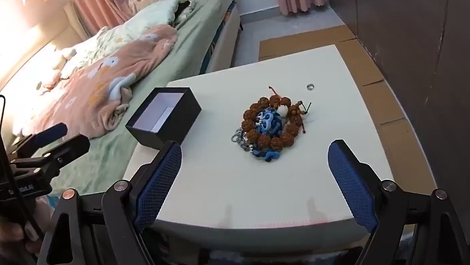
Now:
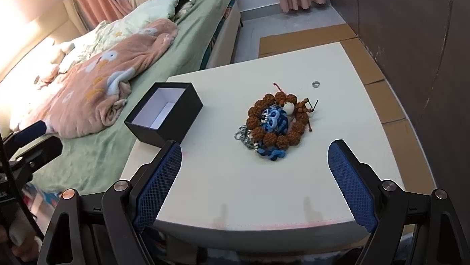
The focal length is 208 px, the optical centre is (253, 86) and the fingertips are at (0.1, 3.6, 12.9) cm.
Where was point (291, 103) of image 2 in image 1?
[284, 106]
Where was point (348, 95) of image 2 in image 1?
[342, 96]
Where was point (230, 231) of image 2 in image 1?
[231, 230]
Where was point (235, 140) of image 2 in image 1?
[232, 142]
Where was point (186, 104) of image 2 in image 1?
[185, 108]
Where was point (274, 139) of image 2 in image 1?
[268, 141]
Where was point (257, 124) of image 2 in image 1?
[252, 127]
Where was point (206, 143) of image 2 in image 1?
[204, 146]
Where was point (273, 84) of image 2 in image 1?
[268, 87]
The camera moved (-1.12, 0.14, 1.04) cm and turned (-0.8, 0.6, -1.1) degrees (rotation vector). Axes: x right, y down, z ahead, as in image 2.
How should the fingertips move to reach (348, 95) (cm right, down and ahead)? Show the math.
In image 1: (342, 96)
Lens distortion: small
Corrected for the turn = (342, 96) rotated by (0.8, -0.6, 1.1) degrees = (339, 95)
Shift in x = 339 - 348 = -9 px, too small to triangulate
Depth: about 31.2 cm
Right of the camera: about 15.4 cm
Down from the camera: about 1.3 cm
From the fingertips = (right, down, depth) - fingertips = (15.4, 1.3, 31.2) - (0.1, 3.6, 12.9) = (15.3, -2.3, 18.3) cm
Between the fingers? no
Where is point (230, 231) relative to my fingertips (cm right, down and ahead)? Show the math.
In image 1: (231, 230)
Lens distortion: too large to triangulate
Depth: about 20.2 cm
Right of the camera: about -2.7 cm
Down from the camera: about 17.2 cm
From the fingertips = (right, down, depth) - fingertips = (-2.7, 17.2, 20.2) - (0.1, 3.6, 12.9) = (-2.8, 13.6, 7.3) cm
Between the fingers? no
